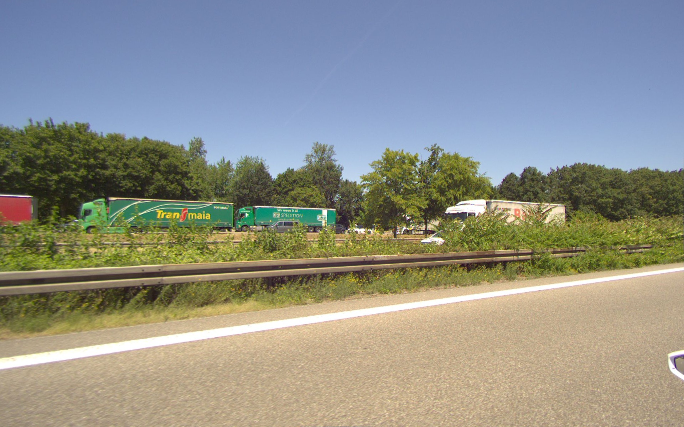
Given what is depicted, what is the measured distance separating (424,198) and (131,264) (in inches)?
1457

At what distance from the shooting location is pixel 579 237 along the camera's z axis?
1196 cm

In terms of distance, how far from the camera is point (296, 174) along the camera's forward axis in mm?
79723

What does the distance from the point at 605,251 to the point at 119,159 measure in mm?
55311

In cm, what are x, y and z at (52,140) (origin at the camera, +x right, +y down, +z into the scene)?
(-3726, -926, 4481)

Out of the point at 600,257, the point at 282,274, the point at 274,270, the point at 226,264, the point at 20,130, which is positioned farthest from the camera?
the point at 20,130

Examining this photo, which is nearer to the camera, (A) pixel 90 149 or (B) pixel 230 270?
(B) pixel 230 270

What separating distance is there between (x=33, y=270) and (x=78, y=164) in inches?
2102

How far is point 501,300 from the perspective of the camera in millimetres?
6504

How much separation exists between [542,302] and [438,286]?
1.96m

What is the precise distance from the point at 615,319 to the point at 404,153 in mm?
34316

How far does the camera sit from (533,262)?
1022cm

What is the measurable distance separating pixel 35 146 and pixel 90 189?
7759mm

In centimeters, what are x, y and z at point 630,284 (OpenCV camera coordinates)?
(686, 157, 842)

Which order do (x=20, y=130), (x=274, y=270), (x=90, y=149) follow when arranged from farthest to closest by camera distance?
(x=90, y=149), (x=20, y=130), (x=274, y=270)

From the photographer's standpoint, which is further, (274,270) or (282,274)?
(282,274)

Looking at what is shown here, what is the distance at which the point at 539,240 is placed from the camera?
1092 cm

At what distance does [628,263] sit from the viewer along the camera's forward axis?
40.9 feet

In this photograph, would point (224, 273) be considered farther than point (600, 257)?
No

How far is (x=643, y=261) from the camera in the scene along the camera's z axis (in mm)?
13302

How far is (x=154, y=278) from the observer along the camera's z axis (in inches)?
214

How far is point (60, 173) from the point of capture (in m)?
45.7

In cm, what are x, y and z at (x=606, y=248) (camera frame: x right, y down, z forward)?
(944, 112, 1265)
